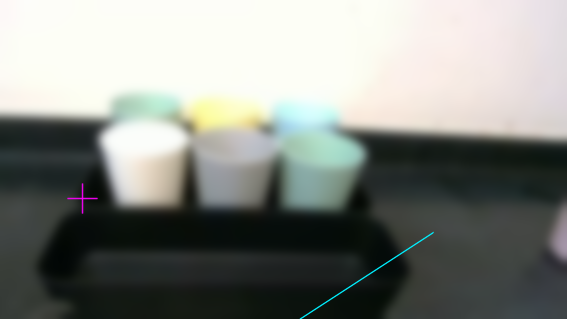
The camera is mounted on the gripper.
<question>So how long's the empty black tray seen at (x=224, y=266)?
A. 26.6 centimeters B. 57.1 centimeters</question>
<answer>A. 26.6 centimeters</answer>
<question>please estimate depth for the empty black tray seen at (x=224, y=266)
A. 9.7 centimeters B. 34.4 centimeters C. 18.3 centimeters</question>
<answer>B. 34.4 centimeters</answer>
